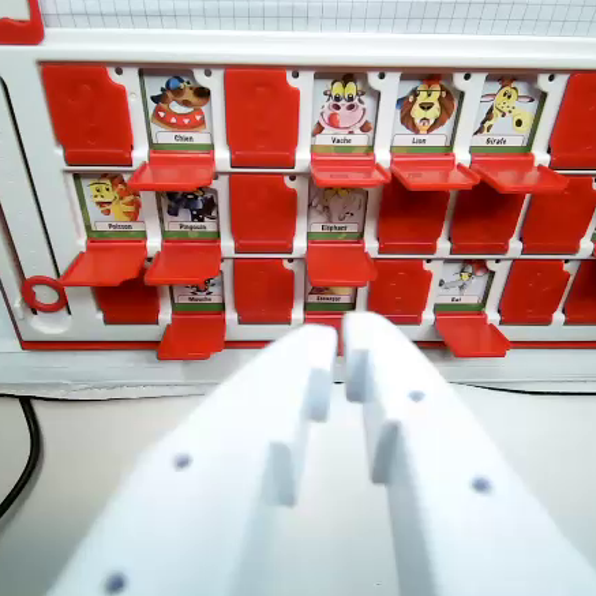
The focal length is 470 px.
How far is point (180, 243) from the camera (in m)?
0.209
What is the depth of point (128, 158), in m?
0.185
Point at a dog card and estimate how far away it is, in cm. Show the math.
Position in the image: (175, 100)
Opposite edges: (146, 112), (210, 109)
Size in the image = √((210 − 146)² + (112 − 109)²) = 64 px
True size ≈ 2.5 cm
Depth = focal length × true size / size in the image = 470 × 2.5 / 64 = 18.4 cm
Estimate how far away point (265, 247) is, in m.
0.207
